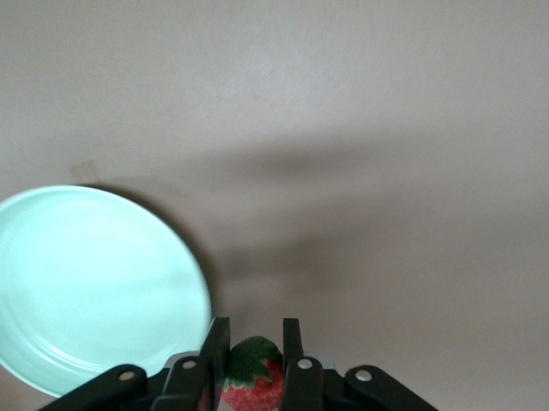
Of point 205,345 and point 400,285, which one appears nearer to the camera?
point 205,345

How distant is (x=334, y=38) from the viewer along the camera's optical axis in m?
0.245

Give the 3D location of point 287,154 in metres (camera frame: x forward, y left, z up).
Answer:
(0.266, -0.010, 0.040)

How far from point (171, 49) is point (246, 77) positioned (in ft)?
0.193

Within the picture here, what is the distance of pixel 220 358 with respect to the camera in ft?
0.455

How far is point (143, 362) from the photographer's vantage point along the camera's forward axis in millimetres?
303

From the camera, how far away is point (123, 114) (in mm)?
263

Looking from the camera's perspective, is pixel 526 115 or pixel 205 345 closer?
pixel 205 345

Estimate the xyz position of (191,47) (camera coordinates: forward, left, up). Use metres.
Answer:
(0.250, 0.061, 0.116)

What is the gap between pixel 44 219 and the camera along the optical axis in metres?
0.275

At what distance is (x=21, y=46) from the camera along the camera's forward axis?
254 millimetres

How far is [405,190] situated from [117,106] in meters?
0.233

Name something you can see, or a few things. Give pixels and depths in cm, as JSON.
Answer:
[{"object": "plate", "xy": [88, 284], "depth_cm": 29.1}]

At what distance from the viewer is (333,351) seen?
30.6 cm

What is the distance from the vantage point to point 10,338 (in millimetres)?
293

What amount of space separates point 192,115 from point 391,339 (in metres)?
0.256

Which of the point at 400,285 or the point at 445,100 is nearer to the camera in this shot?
the point at 445,100
